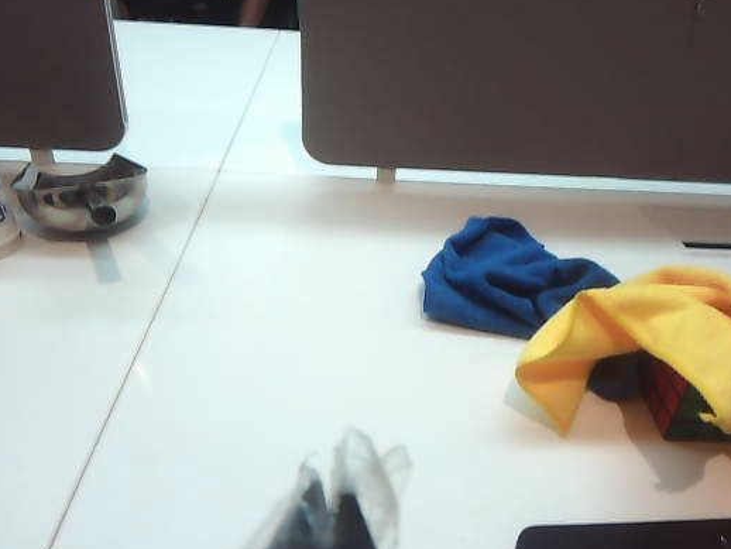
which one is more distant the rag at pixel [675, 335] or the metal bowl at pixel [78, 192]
metal bowl

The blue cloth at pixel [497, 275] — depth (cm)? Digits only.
54.0

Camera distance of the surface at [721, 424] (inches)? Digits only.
14.3

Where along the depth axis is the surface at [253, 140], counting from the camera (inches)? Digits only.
34.0

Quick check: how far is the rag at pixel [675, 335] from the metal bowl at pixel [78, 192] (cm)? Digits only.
51.6

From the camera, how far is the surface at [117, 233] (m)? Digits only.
0.644

